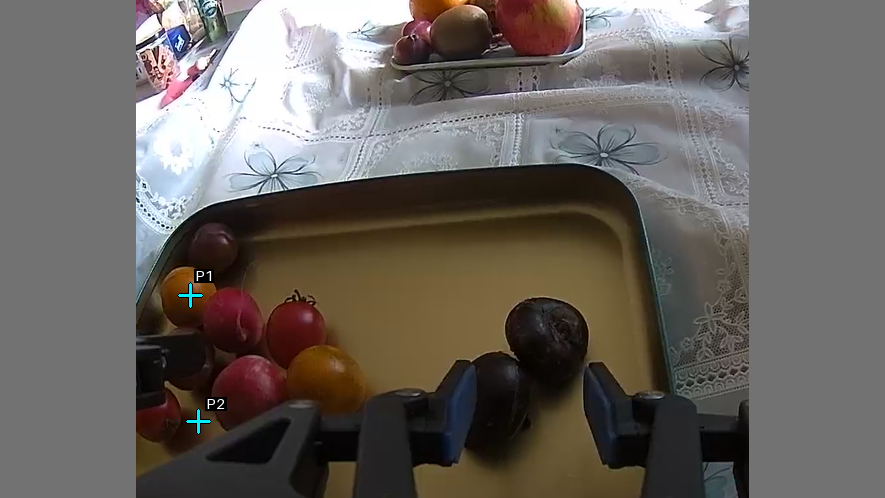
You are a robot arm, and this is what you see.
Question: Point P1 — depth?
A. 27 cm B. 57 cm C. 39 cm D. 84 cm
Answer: A.

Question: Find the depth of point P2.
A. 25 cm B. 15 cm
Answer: A.

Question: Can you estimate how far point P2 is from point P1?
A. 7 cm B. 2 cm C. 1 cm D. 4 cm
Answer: A.

